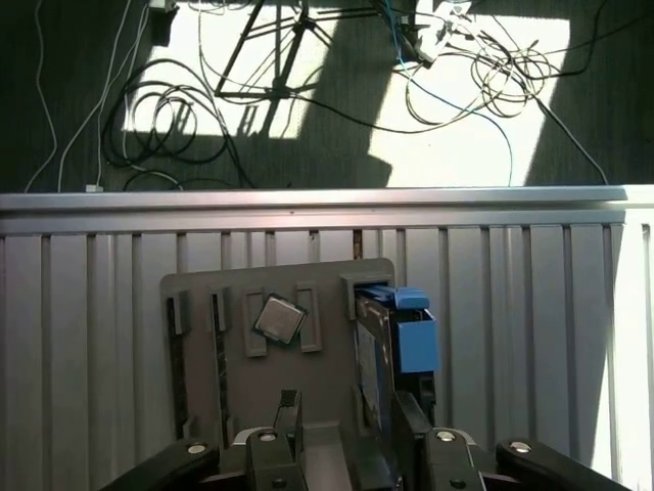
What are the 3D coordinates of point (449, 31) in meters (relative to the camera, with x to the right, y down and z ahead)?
(0.379, -0.682, 1.244)

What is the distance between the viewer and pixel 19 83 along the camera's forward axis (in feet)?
3.927

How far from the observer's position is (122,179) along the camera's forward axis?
3.934 ft

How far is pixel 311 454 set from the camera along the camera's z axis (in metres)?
0.307

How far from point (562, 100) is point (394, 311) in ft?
4.471

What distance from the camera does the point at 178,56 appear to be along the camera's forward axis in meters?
1.214

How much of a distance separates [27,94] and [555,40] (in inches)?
64.40

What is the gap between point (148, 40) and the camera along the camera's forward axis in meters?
1.212

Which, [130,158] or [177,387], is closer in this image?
[177,387]

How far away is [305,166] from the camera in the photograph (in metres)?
1.225

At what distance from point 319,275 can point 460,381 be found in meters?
0.164

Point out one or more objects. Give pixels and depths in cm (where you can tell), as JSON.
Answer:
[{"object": "processor chip", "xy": [279, 319], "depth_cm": 34.6}, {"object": "grey holder", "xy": [211, 358], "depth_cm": 35.3}, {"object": "disk", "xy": [372, 354]}]

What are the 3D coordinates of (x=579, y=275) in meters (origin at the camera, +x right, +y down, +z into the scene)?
(0.241, 0.024, 0.381)

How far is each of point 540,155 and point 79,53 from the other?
4.757 ft

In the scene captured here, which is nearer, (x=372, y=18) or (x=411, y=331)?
(x=411, y=331)

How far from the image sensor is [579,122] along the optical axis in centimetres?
126.5

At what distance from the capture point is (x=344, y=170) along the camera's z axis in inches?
48.47
